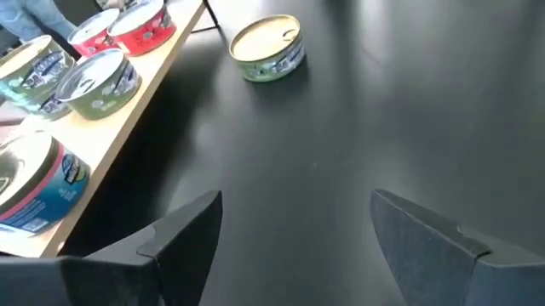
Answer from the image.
The gripper is lined up with the gold tin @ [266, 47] once it moves 2 centimeters left and 6 centimeters up.
The approach-axis offset between the TCP and the gold tin is 23 centimeters.
